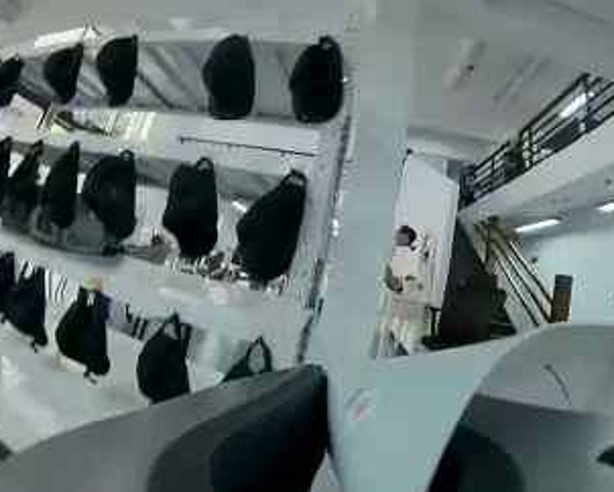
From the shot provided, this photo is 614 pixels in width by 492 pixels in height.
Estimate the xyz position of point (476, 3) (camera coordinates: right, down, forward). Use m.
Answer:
(0.904, -1.282, 1.219)

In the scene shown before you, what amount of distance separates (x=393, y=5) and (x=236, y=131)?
5.357m

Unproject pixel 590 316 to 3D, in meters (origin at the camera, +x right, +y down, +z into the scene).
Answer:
(4.049, 1.088, 3.439)

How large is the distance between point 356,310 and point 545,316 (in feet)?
10.469

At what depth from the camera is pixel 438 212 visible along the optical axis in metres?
3.244

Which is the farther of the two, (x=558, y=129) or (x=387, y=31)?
(x=558, y=129)

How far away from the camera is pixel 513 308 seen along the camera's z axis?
389.6cm

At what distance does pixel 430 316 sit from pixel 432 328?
12.1 cm

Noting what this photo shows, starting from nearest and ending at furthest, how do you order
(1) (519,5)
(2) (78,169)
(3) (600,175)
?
(2) (78,169) < (1) (519,5) < (3) (600,175)

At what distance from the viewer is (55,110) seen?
157.5 cm

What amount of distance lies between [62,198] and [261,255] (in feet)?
2.241

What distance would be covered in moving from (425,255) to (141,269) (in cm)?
304.4

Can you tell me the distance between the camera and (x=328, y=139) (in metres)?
0.750

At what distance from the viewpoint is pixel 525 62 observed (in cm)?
486.4

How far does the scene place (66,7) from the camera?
1642 mm

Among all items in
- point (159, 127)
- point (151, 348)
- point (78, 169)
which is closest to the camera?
point (151, 348)

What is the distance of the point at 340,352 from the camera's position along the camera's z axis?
3.876ft

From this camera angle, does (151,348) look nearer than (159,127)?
Yes

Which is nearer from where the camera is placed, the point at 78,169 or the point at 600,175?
the point at 78,169

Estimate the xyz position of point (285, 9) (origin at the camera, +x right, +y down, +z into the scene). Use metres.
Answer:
(-0.130, -1.349, 1.468)

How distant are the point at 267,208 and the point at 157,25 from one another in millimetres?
4164

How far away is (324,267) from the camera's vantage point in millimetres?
1218

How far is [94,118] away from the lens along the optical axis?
5003 mm
